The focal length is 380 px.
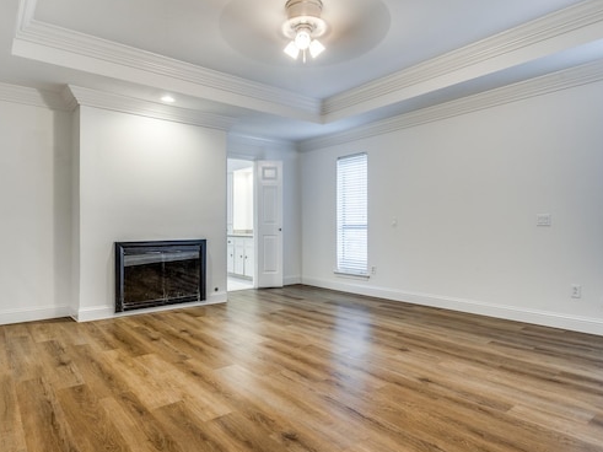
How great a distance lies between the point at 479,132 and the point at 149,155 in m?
3.99

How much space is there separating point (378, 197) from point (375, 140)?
84 centimetres

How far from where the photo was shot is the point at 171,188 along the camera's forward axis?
4.86 meters

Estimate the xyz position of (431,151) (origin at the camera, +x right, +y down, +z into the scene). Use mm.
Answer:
(1699, -970, 5076)

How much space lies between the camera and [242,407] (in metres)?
2.16

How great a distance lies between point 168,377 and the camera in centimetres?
258

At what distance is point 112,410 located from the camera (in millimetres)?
2097

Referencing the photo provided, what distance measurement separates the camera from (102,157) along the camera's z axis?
14.2 feet

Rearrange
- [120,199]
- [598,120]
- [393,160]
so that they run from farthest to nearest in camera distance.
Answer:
[393,160] → [120,199] → [598,120]

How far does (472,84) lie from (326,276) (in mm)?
3655

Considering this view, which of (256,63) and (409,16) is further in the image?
(256,63)

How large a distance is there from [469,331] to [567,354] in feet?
2.81

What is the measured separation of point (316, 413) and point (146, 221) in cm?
341

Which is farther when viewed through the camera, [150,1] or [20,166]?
[20,166]

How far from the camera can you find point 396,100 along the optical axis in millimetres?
4666

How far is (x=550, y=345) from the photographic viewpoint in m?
3.37

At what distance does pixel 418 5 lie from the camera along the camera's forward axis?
10.3ft

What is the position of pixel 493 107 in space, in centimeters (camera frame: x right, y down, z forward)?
(219, -136, 448)

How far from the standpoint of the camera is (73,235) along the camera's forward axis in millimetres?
4368

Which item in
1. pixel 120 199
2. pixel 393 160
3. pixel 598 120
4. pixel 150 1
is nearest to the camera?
pixel 150 1

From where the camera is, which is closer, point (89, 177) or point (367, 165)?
point (89, 177)

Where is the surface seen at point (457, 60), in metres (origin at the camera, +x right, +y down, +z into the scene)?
(1.61, -1.71, 4.04)

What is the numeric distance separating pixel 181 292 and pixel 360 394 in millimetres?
3204
